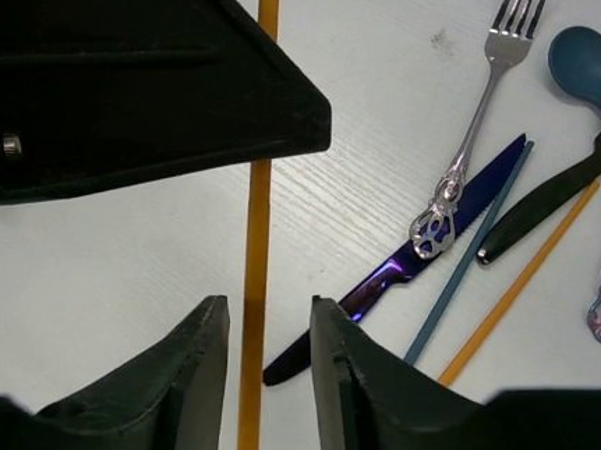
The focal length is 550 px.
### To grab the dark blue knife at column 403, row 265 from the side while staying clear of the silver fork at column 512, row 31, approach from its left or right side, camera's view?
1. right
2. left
2

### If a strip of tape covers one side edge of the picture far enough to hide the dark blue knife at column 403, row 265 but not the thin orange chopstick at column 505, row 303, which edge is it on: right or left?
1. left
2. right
1

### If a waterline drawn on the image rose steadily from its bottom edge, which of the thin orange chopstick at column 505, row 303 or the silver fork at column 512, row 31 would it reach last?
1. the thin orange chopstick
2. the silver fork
2

